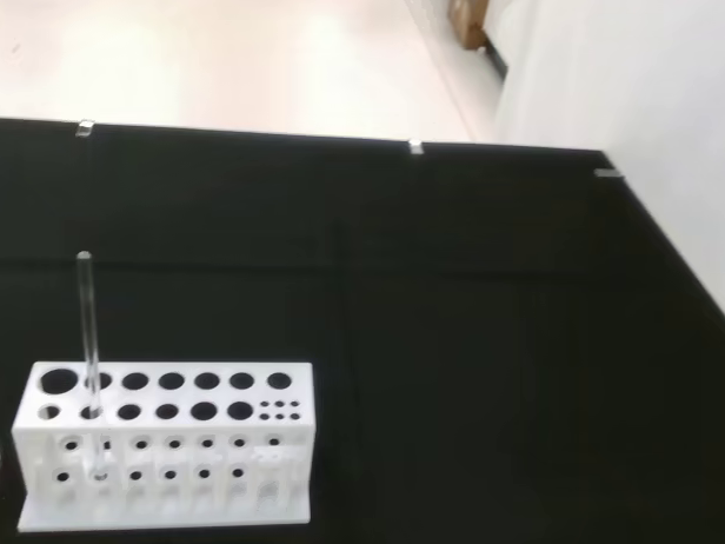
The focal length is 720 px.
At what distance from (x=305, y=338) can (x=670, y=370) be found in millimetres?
412

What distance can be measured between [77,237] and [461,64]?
2944 millimetres

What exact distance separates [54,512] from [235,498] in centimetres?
14.2

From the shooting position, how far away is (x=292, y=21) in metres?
3.631

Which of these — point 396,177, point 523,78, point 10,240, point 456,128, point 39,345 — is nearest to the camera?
point 39,345

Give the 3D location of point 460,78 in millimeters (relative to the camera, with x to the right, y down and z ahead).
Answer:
(461, -911, 3390)

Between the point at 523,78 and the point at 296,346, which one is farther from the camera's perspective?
the point at 523,78

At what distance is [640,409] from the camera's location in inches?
30.01

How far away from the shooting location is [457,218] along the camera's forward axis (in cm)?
100.3

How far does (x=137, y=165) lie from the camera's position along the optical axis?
1002 millimetres

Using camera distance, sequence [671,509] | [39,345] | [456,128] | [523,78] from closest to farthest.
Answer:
[671,509]
[39,345]
[523,78]
[456,128]

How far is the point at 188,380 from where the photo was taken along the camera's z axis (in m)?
0.599

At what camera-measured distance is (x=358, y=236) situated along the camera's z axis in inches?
37.04

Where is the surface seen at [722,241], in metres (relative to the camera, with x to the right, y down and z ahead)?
(0.468, -0.039, 0.944)

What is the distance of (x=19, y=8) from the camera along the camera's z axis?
328.4cm

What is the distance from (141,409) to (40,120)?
66.3 cm

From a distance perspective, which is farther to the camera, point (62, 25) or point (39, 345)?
point (62, 25)

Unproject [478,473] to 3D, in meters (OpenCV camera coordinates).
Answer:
(0.108, 0.188, 0.671)

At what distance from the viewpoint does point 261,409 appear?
58.5 cm

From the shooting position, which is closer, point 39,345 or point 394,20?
point 39,345

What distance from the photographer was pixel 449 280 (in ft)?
2.921

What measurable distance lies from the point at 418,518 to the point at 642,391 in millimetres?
311

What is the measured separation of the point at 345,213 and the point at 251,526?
48.0cm
